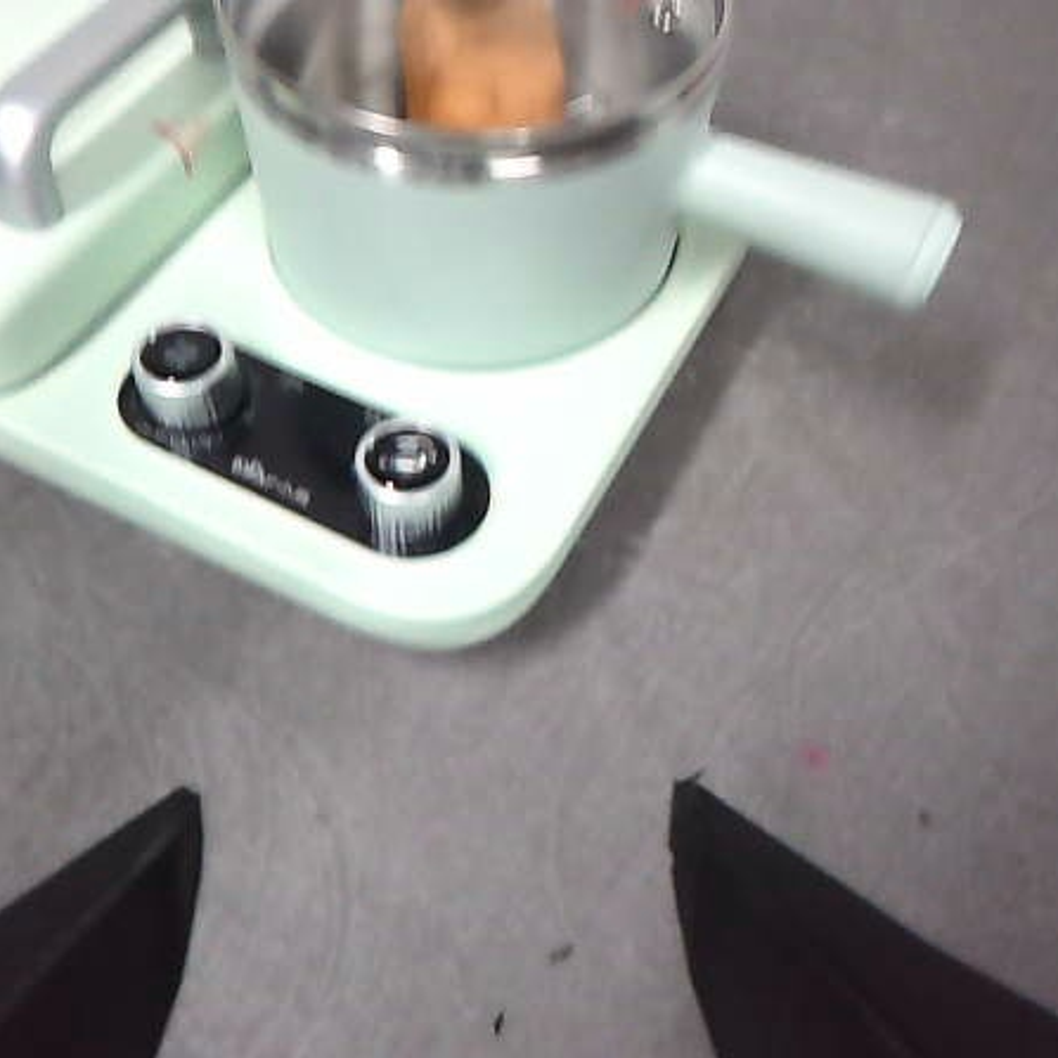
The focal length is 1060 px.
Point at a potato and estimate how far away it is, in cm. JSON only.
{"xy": [484, 65], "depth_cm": 32.8}
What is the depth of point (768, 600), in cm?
38.0
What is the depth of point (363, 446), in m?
0.33
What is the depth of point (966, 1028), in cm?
7.4
